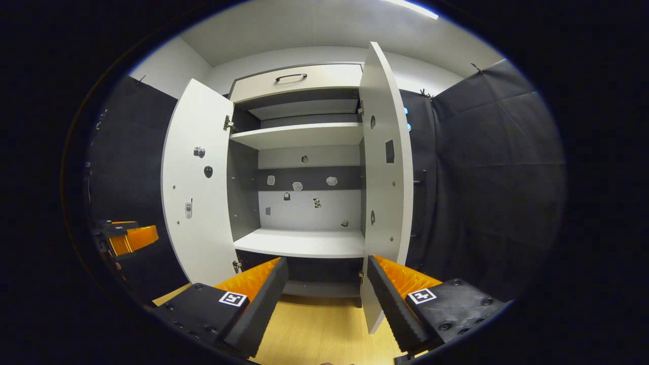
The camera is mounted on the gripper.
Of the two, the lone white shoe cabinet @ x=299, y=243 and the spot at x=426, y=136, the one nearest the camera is the lone white shoe cabinet @ x=299, y=243.
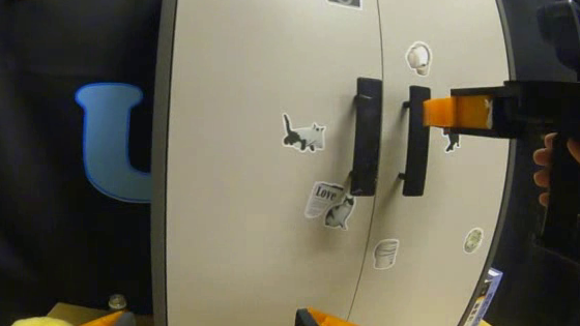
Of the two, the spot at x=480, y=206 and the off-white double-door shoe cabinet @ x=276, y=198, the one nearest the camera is the off-white double-door shoe cabinet @ x=276, y=198.
